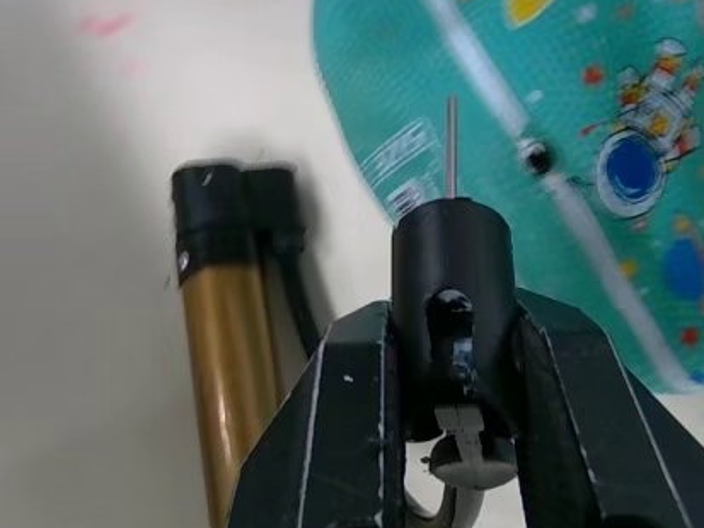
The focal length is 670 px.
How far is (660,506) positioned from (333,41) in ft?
0.501

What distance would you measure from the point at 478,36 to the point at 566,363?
0.106m

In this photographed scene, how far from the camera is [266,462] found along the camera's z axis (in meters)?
0.068

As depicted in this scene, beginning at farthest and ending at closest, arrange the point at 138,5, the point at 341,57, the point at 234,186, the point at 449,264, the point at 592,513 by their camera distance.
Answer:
1. the point at 138,5
2. the point at 234,186
3. the point at 341,57
4. the point at 449,264
5. the point at 592,513

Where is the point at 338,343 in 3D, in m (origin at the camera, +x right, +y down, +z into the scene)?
(-0.002, 0.010, 0.083)

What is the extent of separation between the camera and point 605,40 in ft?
0.481

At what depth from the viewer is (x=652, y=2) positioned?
5.65 inches

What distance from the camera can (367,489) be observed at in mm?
62

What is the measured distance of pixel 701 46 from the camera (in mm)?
137

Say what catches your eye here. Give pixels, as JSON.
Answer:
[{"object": "thin needle", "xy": [452, 149]}]

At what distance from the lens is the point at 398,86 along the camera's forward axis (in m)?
0.170

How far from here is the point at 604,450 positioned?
0.063 m

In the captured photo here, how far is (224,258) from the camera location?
0.222m

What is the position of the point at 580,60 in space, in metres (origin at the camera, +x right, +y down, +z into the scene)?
(0.051, -0.046, 0.148)

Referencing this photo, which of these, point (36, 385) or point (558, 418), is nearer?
point (558, 418)

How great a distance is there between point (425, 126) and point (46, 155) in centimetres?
17.2

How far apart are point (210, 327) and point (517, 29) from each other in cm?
12.7

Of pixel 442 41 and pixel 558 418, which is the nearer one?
pixel 558 418
